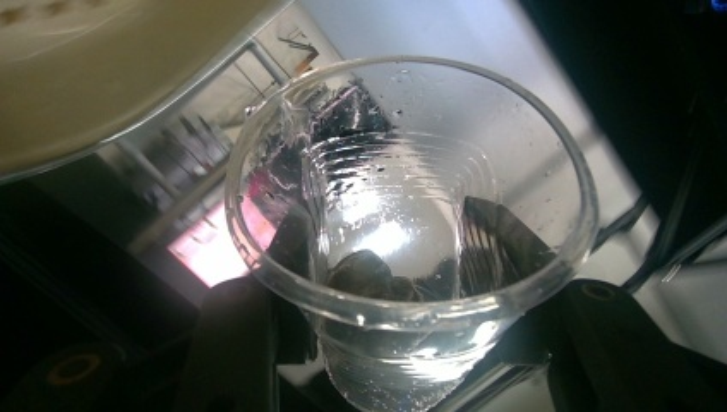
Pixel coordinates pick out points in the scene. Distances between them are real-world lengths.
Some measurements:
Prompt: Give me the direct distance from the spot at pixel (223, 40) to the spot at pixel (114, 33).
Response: about 3 cm

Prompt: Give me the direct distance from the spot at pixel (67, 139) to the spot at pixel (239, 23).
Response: about 7 cm

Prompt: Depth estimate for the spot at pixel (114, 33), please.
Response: about 12 cm

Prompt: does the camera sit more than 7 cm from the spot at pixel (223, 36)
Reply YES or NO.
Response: YES

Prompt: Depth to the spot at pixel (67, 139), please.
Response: about 11 cm

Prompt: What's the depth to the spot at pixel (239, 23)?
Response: about 13 cm

